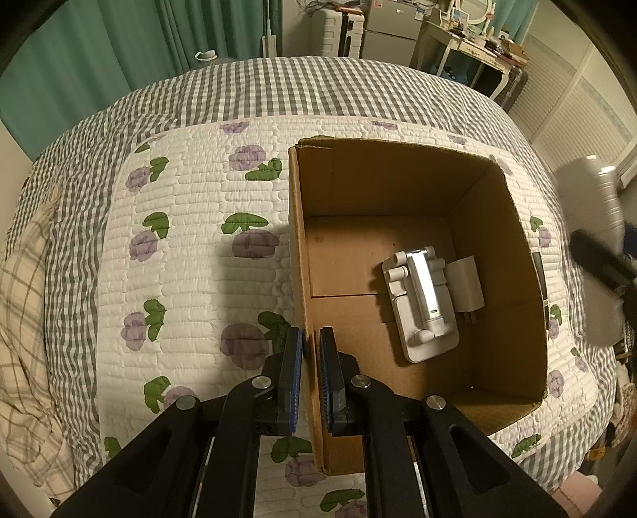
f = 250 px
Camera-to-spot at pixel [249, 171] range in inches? 9.5 inches
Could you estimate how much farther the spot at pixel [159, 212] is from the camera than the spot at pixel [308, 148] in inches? 3.0 inches
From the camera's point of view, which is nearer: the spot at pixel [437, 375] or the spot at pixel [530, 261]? the spot at pixel [530, 261]
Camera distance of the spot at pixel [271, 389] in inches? 3.0 inches
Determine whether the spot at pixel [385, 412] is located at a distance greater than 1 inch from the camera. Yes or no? yes
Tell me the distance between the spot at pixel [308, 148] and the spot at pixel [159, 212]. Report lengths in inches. 7.2 inches
